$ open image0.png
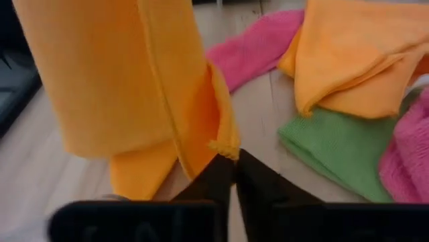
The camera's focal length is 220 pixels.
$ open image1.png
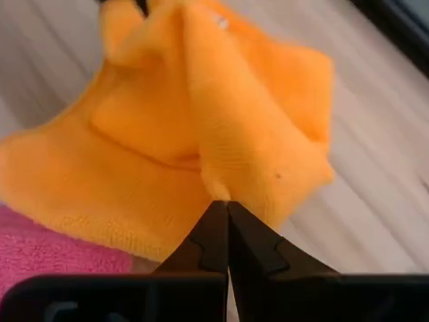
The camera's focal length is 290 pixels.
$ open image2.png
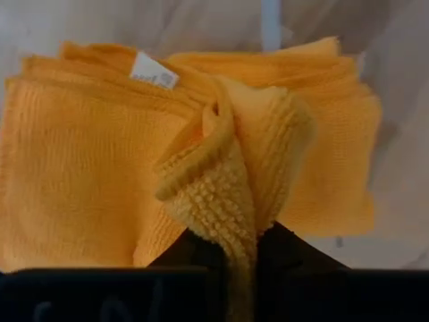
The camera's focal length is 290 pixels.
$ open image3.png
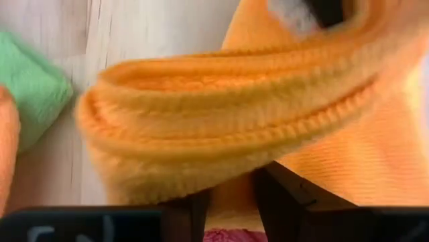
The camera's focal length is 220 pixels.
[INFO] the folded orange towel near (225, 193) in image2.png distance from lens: 77 millimetres.
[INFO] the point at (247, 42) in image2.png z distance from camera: 150 millimetres.
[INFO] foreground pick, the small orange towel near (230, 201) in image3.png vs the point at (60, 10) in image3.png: The small orange towel near (230, 201) in image3.png.
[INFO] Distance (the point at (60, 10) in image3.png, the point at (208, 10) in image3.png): 107 millimetres.
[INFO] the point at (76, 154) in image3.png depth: 128 millimetres.
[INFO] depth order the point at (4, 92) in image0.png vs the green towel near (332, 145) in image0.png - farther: The point at (4, 92) in image0.png.
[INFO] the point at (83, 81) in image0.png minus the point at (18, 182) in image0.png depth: -107 millimetres.
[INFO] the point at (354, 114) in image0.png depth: 197 millimetres.
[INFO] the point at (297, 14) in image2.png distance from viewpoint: 137 millimetres.
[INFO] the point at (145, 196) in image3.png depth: 71 millimetres.
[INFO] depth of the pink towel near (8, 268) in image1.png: 131 millimetres.
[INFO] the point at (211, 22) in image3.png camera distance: 148 millimetres.
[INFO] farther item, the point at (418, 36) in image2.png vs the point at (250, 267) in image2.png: The point at (418, 36) in image2.png.
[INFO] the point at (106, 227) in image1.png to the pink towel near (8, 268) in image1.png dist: 48 millimetres.
